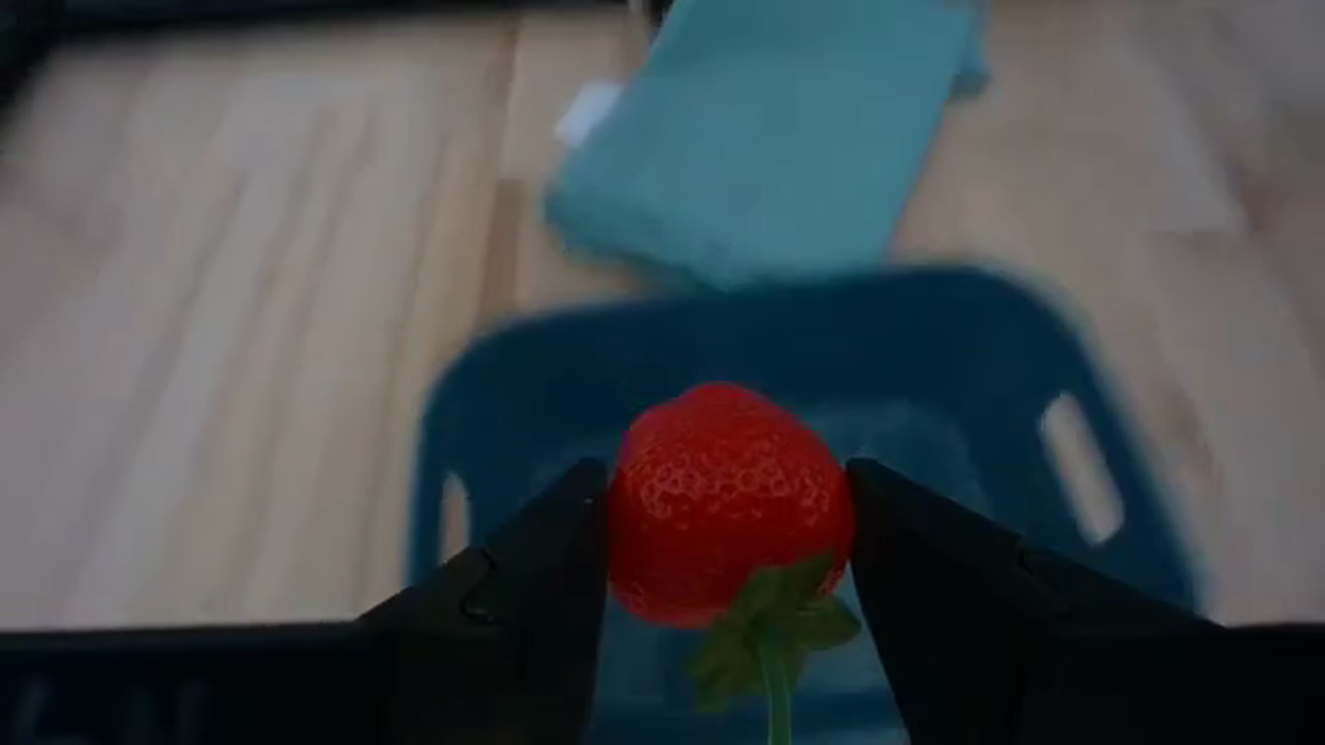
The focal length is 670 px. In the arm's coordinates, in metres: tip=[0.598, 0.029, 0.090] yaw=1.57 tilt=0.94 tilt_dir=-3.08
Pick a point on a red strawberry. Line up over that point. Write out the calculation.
Red strawberry: pixel (727, 503)
Spot straight below the gripper: (729, 495)
Gap right in the image ≈ -0.001 m
Gap up in the image ≈ -0.008 m
Image right, in the arm's axes = (cos(yaw), sin(yaw)) = (cos(1.57), sin(1.57)) = (0.001, 1.000)
Image up, in the arm's axes = (-sin(yaw), cos(yaw)) = (-1.000, 0.001)
Move = gap right · image right + gap up · image up = -0.001 · (0.001, 1.000) + (-0.008) · (-1.000, 0.001) = (0.008, -0.001) m
Target = tip + move = (0.598, 0.029) + (0.008, -0.001) = (0.606, 0.028) m
Distance to move = √(0.008² + (-0.001)²) = 0.008 m
Already lined up (within 0.02 m)? 0.008 < 0.02, so yes
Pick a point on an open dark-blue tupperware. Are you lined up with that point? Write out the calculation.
Open dark-blue tupperware: pixel (934, 373)
Spot straight below the gripper: (729, 495)
Gap right in the image ≈ 0.063 m
Gap up in the image ≈ 0.066 m
Image right, in the arm's axes = (cos(yaw), sin(yaw)) = (cos(1.57), sin(1.57)) = (0.001, 1.000)
Image up, in the arm's axes = (-sin(yaw), cos(yaw)) = (-1.000, 0.001)
Move = gap right · image right + gap up · image up = 0.063 · (0.001, 1.000) + 0.066 · (-1.000, 0.001) = (-0.066, 0.063) m
Target = tip + move = (0.598, 0.029) + (-0.066, 0.063) = (0.532, 0.092) m
Distance to move = √((-0.066)² + 0.063²) = 0.091 m
Lined up (within 0.02 m)? 0.091 ≥ 0.02, so no
